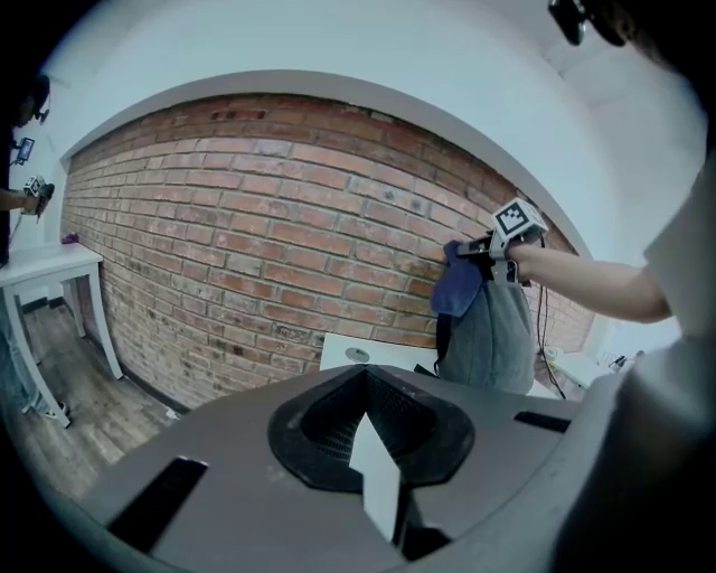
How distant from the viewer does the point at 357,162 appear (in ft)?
1.336

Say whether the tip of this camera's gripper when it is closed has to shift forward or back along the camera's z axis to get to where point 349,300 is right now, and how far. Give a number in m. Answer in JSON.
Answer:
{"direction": "forward", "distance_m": 0.374}

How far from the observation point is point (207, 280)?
420mm

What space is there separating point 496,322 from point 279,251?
56.0 centimetres

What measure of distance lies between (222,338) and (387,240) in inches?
24.78

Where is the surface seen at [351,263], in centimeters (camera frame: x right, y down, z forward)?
(-2.4, -5.9, 46.4)

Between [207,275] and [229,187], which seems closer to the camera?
[229,187]

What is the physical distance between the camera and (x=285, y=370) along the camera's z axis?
51.2 cm

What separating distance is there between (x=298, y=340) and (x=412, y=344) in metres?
0.376

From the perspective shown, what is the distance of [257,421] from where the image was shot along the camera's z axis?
47 millimetres

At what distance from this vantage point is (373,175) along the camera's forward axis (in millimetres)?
420

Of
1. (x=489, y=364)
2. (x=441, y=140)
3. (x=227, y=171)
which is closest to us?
(x=489, y=364)

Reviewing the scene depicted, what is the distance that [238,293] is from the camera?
0.442 metres

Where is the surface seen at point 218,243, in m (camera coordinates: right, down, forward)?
(-0.419, -0.122, 0.405)

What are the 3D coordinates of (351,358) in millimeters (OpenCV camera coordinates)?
(-21, 187, 402)

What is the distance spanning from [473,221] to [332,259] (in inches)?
18.73

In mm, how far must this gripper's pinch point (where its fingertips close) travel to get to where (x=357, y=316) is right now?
390

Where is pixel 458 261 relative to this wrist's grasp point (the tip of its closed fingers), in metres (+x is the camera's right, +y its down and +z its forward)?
(0.223, -0.108, 0.253)

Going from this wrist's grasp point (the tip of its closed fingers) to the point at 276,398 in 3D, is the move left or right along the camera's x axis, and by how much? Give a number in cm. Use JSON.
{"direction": "left", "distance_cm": 4.7}

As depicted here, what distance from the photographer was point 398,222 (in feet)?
1.494

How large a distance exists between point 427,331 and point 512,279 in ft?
1.105

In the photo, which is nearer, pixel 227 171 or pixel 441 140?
pixel 227 171

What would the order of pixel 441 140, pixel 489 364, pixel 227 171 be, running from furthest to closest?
pixel 441 140
pixel 227 171
pixel 489 364

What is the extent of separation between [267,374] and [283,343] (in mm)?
158

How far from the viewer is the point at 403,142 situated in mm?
404

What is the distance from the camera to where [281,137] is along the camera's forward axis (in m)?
0.364

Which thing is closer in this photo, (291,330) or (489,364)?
(489,364)
